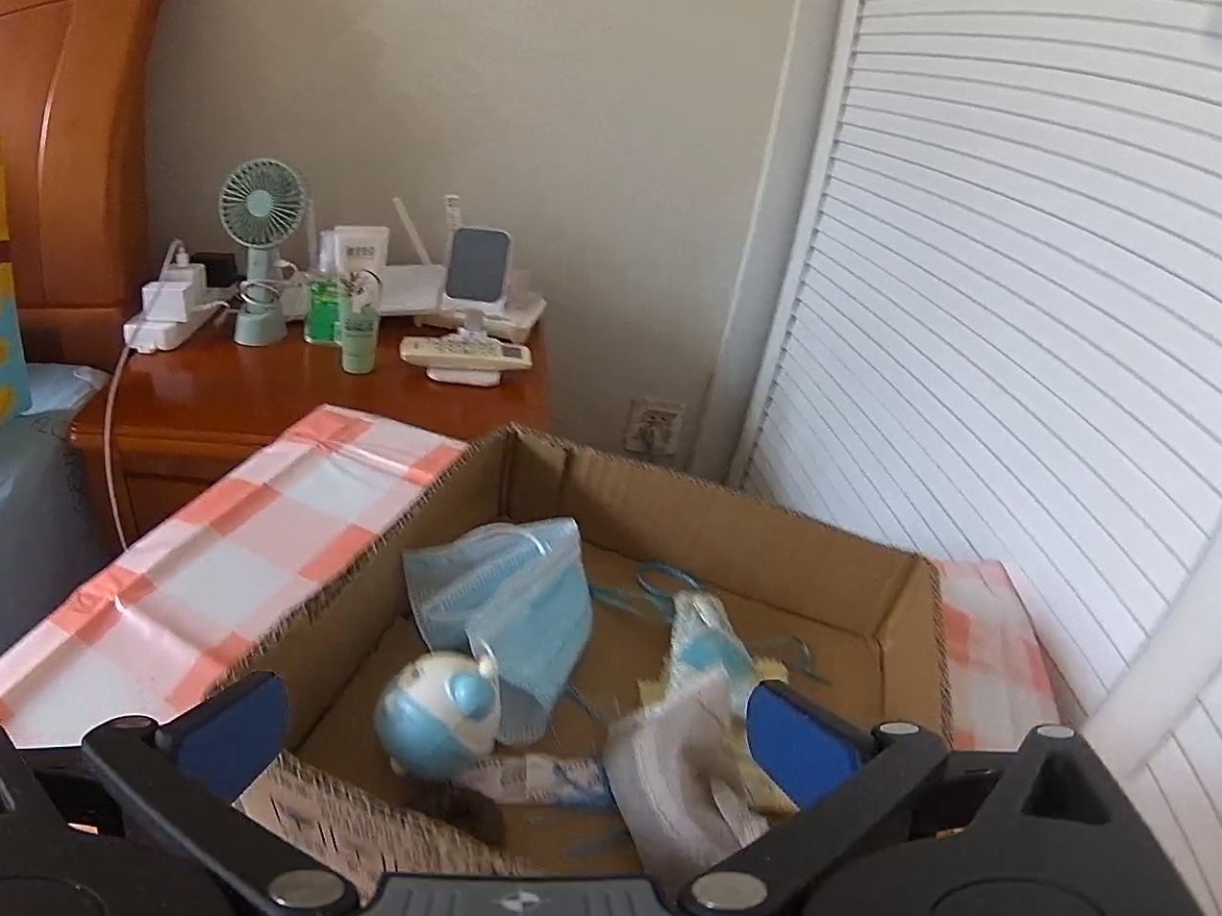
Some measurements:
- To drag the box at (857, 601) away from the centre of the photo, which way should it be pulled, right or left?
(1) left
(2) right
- 2
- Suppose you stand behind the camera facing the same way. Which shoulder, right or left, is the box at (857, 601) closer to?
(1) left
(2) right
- 2
